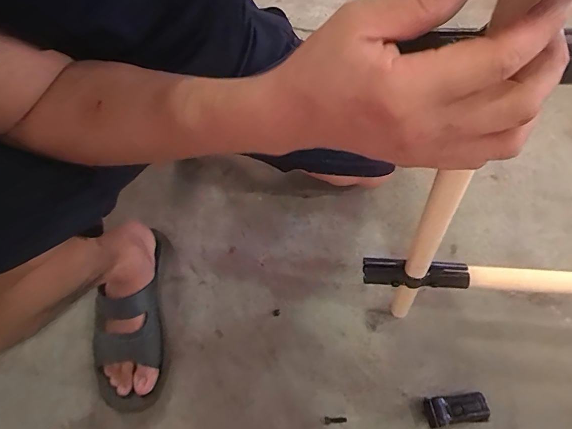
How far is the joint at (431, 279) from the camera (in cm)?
50.0
